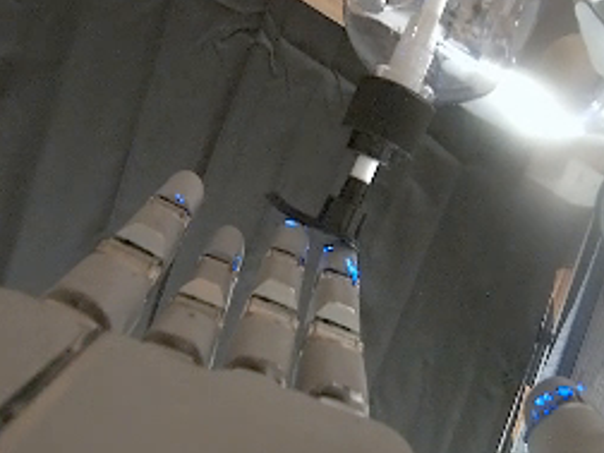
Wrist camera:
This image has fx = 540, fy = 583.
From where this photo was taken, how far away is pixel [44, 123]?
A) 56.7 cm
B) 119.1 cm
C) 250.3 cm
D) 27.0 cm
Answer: A)
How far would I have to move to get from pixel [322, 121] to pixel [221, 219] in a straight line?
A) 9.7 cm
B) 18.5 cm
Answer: B)
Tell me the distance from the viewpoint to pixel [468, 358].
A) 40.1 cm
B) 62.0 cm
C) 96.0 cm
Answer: C)
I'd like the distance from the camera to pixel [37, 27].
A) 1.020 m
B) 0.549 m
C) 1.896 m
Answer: B)
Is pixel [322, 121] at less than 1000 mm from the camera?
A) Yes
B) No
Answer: A)
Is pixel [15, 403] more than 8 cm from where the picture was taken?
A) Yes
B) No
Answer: B)
